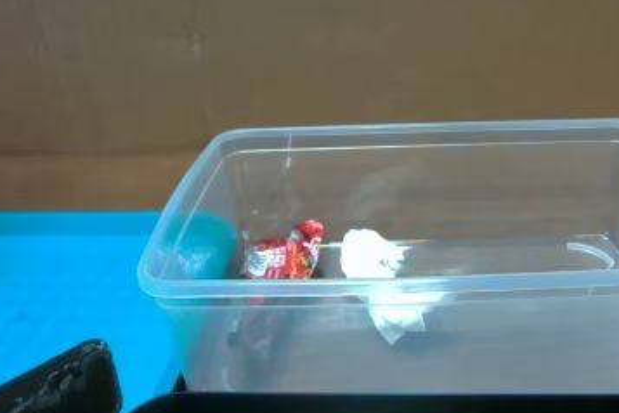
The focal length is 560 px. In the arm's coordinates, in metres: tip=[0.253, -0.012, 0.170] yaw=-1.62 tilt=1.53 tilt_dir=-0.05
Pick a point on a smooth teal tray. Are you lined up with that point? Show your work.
Smooth teal tray: at (16, 287)
Spot straight below the gripper: below the picture
Error right in the picture: about -0.275 m
Error up in the picture: about 0.253 m
Picture right, in the arm's axes = (cos(yaw), sin(yaw)) = (cos(-1.62), sin(-1.62)) = (-0.049, -0.999)
Picture up, in the arm's axes = (-sin(yaw), cos(yaw)) = (0.999, -0.049)
Move = error right * picture right + error up * picture up = -0.275 * (-0.049, -0.999) + 0.253 * (0.999, -0.049) = (0.266, 0.262) m
New position = tip + move = (0.253, -0.012) + (0.266, 0.262) = (0.519, 0.250) m
Distance to move = sqrt(0.266^2 + 0.262^2) = 0.373 m
Lined up (within 0.02 m)? 0.373 >= 0.02, so no
